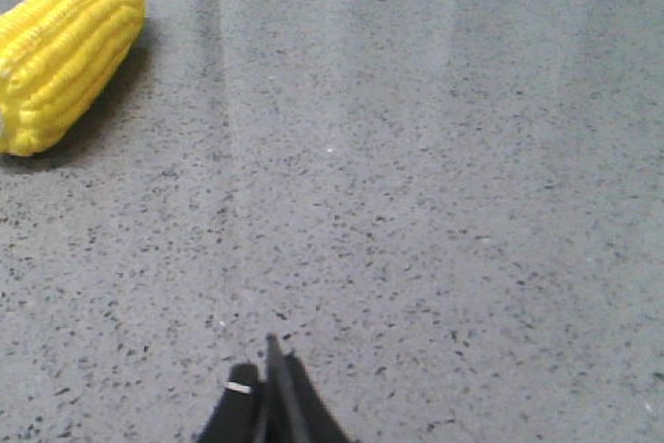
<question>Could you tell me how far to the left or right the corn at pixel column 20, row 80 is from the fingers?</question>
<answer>Around 9.3cm left.</answer>
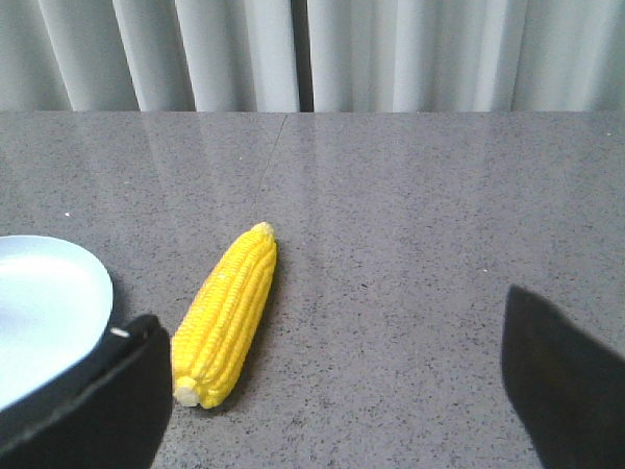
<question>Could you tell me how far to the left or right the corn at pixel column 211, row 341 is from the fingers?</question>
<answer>Around 8.1cm left.</answer>
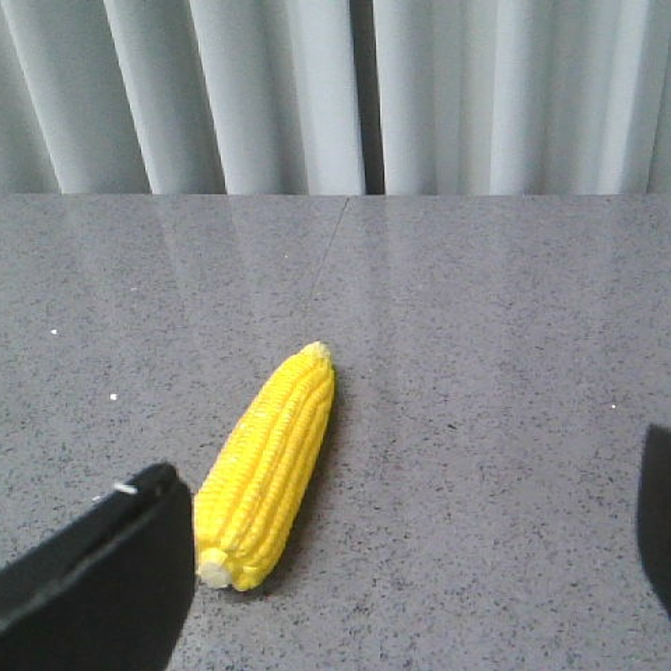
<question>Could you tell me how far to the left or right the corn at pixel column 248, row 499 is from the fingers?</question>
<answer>Around 8.1cm left.</answer>
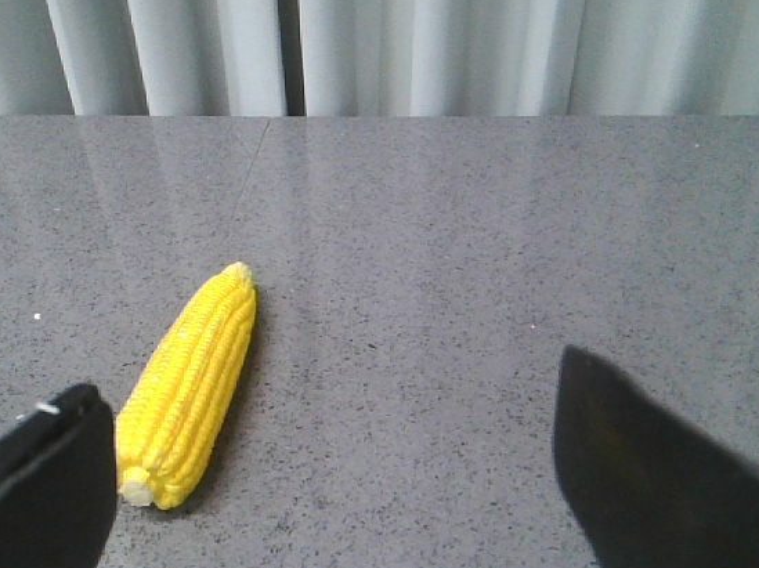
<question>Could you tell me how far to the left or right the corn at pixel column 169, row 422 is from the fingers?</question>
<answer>Around 8.0cm left.</answer>
